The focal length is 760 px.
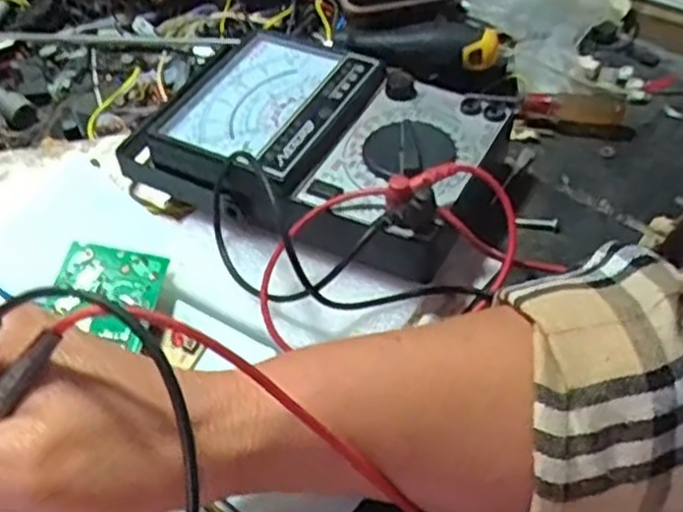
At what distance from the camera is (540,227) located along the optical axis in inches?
15.78

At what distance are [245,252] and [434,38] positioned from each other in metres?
0.17

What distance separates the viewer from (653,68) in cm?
47.6

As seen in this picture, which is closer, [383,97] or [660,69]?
[383,97]

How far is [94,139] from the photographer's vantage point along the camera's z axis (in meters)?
0.46

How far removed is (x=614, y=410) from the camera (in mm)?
259

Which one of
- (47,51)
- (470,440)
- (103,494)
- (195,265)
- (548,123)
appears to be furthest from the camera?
(47,51)

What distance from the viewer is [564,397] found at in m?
0.26

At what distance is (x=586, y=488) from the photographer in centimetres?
26.2

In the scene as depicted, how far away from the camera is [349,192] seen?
0.36 m

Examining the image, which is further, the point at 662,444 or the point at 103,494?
the point at 662,444

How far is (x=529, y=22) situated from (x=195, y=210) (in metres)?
0.24

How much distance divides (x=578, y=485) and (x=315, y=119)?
0.21 meters

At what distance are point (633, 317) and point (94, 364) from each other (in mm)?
180

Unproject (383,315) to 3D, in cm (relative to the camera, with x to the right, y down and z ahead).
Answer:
(2.0, 2.8, 36.0)

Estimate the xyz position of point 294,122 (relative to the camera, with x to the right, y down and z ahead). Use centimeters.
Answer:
(-2.4, -6.8, 38.7)

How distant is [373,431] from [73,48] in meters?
0.39

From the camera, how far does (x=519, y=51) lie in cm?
47.6

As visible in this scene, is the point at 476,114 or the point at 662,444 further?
the point at 476,114

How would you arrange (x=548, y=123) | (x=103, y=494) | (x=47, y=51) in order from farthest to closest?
(x=47, y=51)
(x=548, y=123)
(x=103, y=494)

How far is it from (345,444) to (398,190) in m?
0.13

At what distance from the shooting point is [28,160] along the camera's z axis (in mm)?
435

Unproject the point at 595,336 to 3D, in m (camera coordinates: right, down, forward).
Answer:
(0.087, 0.028, 0.269)
